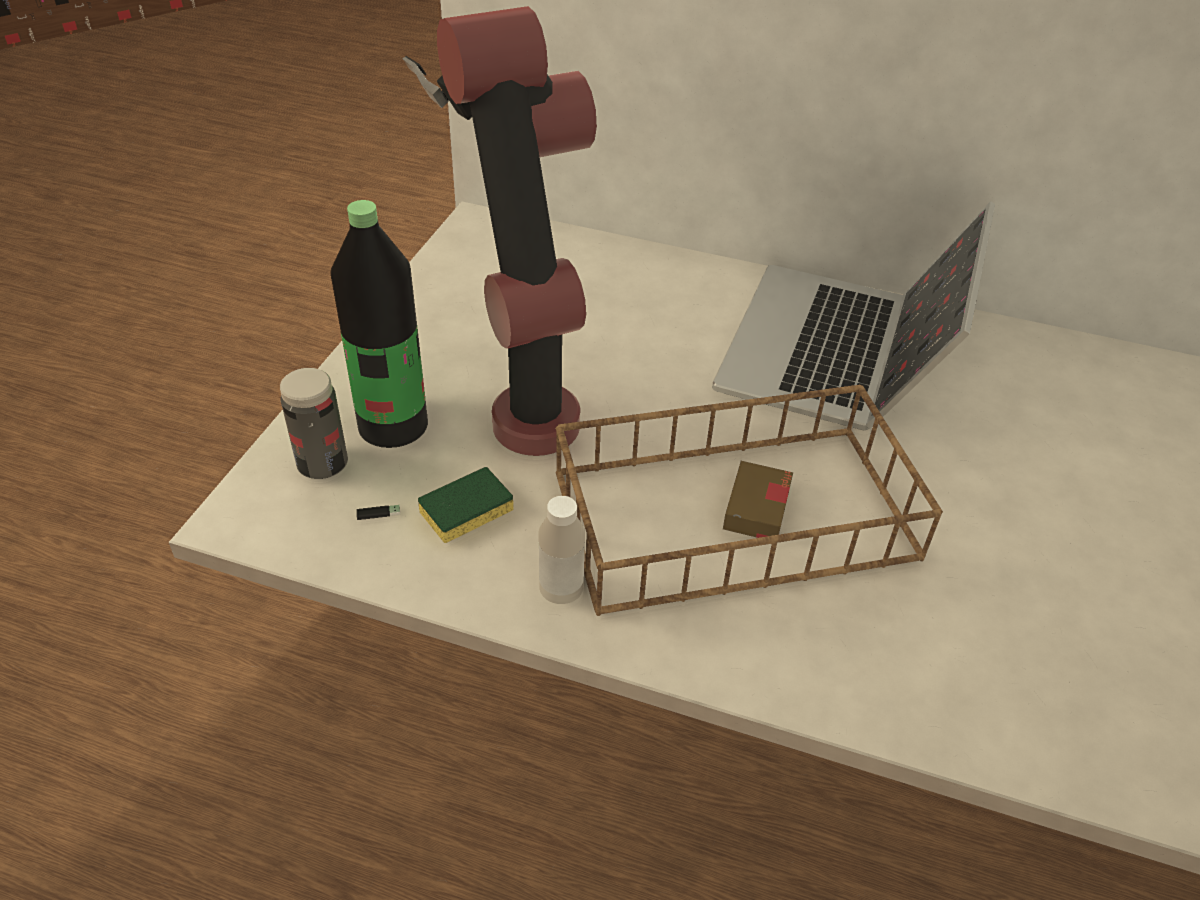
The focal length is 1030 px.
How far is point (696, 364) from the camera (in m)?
1.411
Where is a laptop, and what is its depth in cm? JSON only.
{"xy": [853, 333], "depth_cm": 145.2}
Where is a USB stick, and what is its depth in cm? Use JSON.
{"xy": [377, 512], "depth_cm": 118.5}
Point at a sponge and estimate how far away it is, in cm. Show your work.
Position in the image: (465, 504)
Opposite edges: (428, 522), (503, 485)
Apparent size = √((503 - 428)² + (522 - 485)²) = 84 px
Actual size ≈ 9.8 cm
Depth = focal length · actual size / apparent size = 1030 · 9.8 / 84 = 120.2 cm
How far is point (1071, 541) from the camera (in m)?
1.197
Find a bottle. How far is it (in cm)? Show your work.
Position in the image: (379, 332)
Opposite edges: (340, 329), (415, 317)
Apparent size = √((415 - 340)² + (329 - 317)²) = 76 px
Actual size ≈ 8.5 cm
Depth = focal length · actual size / apparent size = 1030 · 8.5 / 76 = 115.2 cm
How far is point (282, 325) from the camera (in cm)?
245.4
